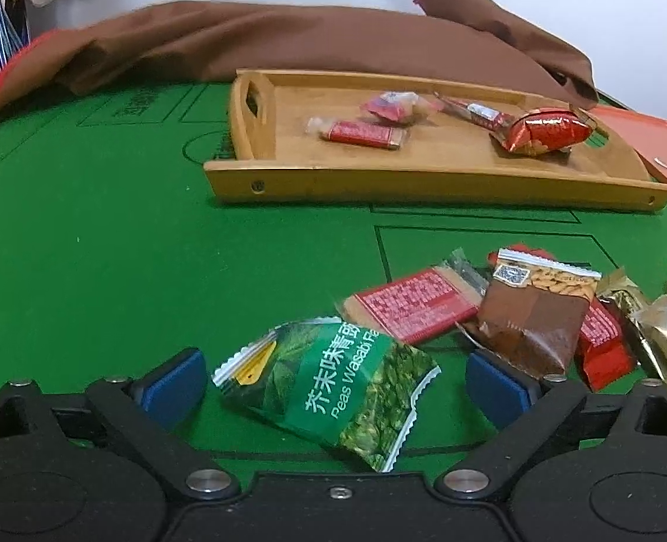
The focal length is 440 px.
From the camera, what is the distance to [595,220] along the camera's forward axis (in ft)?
0.944

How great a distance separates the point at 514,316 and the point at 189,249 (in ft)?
0.538

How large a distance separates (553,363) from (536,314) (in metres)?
0.026

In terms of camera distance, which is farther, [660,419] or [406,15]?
[406,15]

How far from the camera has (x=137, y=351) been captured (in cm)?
16.7

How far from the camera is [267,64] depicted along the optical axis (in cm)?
46.6

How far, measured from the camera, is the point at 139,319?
18.1 centimetres

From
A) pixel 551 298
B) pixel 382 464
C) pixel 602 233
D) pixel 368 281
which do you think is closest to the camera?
pixel 382 464

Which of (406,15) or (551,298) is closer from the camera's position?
(551,298)

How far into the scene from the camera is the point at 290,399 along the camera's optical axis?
141mm

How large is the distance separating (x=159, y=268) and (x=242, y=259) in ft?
0.142

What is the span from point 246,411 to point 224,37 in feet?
1.485

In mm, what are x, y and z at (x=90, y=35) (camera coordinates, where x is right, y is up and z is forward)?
(-280, 265, 393)

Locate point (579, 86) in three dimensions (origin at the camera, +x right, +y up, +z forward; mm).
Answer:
(371, 274, 546)

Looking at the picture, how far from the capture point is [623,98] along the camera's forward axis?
102.0 centimetres

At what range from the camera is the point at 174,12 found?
1.601 ft

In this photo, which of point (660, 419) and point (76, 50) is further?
point (76, 50)

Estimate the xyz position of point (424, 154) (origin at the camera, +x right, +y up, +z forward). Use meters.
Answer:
(0.070, 0.088, 0.322)

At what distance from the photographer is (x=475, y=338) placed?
6.93 inches

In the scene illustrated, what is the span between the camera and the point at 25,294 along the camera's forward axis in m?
0.182

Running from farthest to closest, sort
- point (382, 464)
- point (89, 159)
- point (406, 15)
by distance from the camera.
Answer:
point (406, 15)
point (89, 159)
point (382, 464)

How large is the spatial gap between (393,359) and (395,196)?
0.147 metres

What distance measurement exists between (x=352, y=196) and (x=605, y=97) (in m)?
0.738
